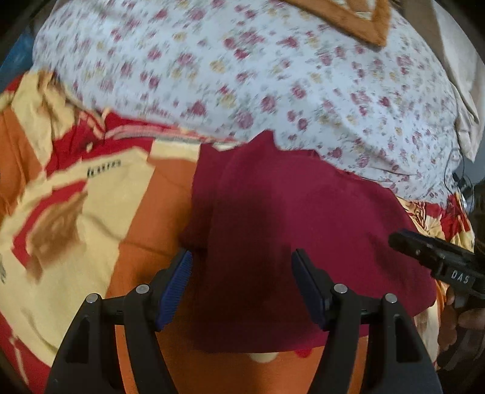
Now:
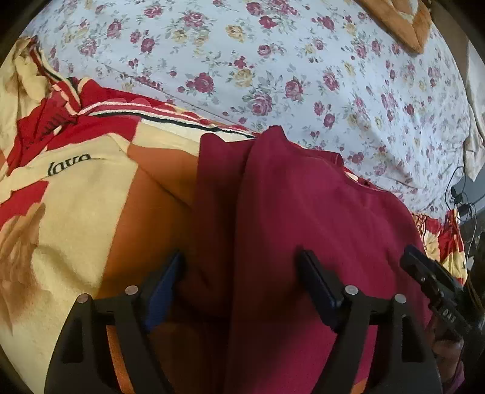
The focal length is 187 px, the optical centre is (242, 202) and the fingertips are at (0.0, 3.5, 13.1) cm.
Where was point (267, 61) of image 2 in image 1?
[244, 85]
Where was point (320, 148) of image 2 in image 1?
[300, 148]
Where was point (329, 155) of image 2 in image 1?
[305, 152]
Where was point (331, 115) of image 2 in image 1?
[303, 120]
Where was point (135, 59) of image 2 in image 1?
[146, 94]
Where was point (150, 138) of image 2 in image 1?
[163, 151]
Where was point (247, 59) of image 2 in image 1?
[229, 86]
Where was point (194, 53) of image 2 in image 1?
[189, 86]
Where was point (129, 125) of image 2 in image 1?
[147, 143]
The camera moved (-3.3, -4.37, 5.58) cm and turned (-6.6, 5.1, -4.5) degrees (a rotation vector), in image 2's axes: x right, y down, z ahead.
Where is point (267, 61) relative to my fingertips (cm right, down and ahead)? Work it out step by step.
Same point in image 1: (244, 85)
Lens distortion: too large to triangulate
Depth ≈ 17.9 cm
Right of the camera ≈ 3.1 cm
Down from the camera ≈ -17.3 cm
Offset = (right, down, depth) - fingertips = (3.1, -17.3, 17.9) - (0.0, 3.5, 13.1) = (3.1, -20.8, 4.8) cm
Is that point where the fingertips would close? no
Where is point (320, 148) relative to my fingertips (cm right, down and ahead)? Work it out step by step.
Same point in image 1: (300, 148)
Lens distortion: too large to triangulate
Depth ≈ 25.4 cm
Right of the camera ≈ 11.7 cm
Down from the camera ≈ -8.1 cm
Offset = (right, down, depth) - fingertips = (11.7, -8.1, 25.4) - (0.0, 3.5, 13.1) = (11.7, -11.6, 12.3) cm
Is that point where the fingertips would close? no
